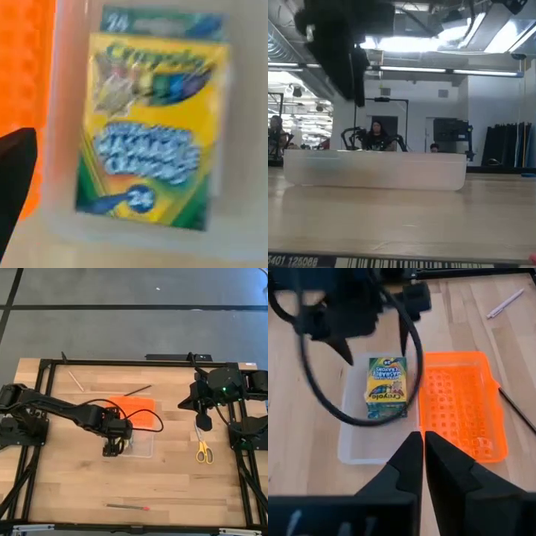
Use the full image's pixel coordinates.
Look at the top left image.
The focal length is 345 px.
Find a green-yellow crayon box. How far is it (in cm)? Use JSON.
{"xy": [154, 121], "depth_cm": 17.6}
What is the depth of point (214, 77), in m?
0.173
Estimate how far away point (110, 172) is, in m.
0.180
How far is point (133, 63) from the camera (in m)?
0.177
